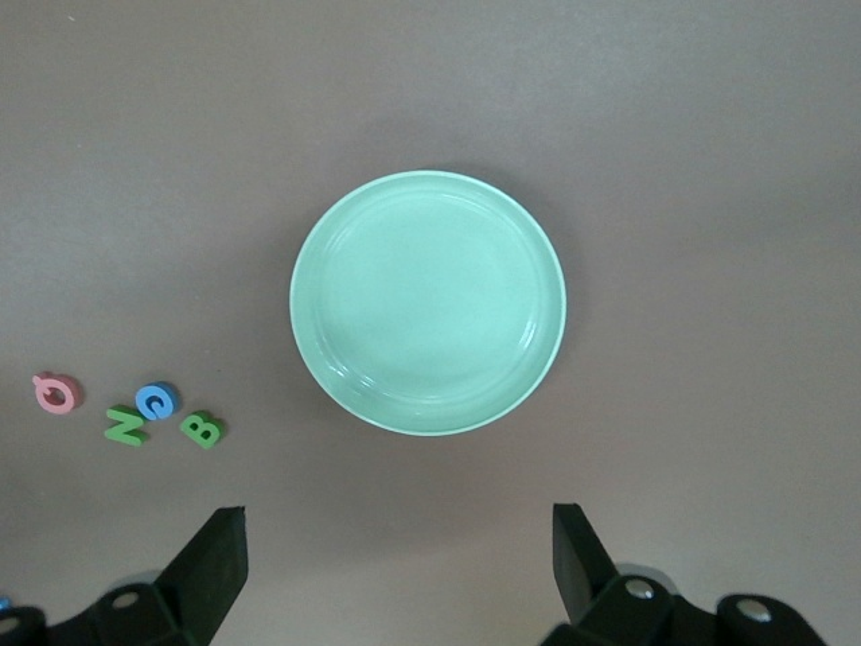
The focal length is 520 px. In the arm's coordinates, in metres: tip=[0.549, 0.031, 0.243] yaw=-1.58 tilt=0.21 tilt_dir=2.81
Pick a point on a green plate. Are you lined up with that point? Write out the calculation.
Green plate: at (428, 285)
Where the gripper would land: (437, 304)
Gap right in the image ≈ -0.007 m
Gap up in the image ≈ 0.014 m
Image right, in the arm's axes = (cos(yaw), sin(yaw)) = (cos(-1.58), sin(-1.58)) = (-0.009, -1.000)
Image up, in the arm's axes = (-sin(yaw), cos(yaw)) = (1.000, -0.009)
Move = gap right · image right + gap up · image up = -0.007 · (-0.009, -1.000) + 0.014 · (1.000, -0.009) = (0.014, 0.007) m
Target = tip + move = (0.549, 0.031) + (0.014, 0.007) = (0.563, 0.038) m
Distance to move = √(0.014² + 0.007²) = 0.016 m
Lined up (within 0.02 m)? 0.016 < 0.02, so yes
